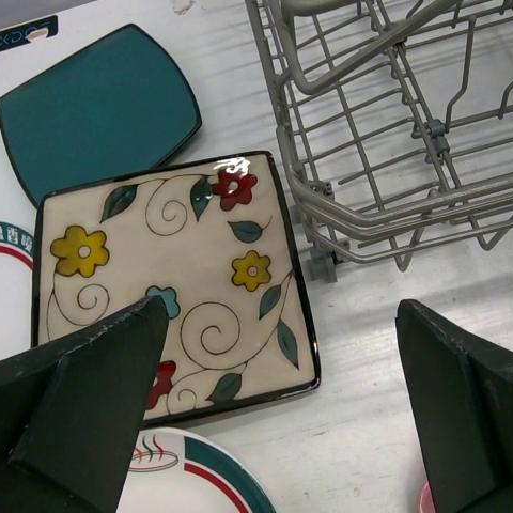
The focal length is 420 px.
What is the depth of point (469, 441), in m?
0.087
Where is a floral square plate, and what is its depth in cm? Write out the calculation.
Pixel: (197, 235)
Edge pixels: (33, 325), (299, 266)
Apparent size = sqrt((299 - 33)^2 + (325 - 266)^2) = 272 px
Actual size: about 21.2 cm
Depth = focal length * actual size / apparent size = 420 * 21.2 / 272 = 32.7 cm
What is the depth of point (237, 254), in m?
0.344
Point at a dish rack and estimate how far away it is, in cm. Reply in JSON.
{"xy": [441, 122], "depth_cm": 34.7}
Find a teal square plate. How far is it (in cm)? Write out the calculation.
Pixel: (108, 112)
Edge pixels: (13, 167), (181, 72)
Apparent size = sqrt((181 - 13)^2 + (167 - 72)^2) = 193 px
Actual size: about 18.6 cm
Depth = focal length * actual size / apparent size = 420 * 18.6 / 193 = 40.5 cm
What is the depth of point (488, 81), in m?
0.379
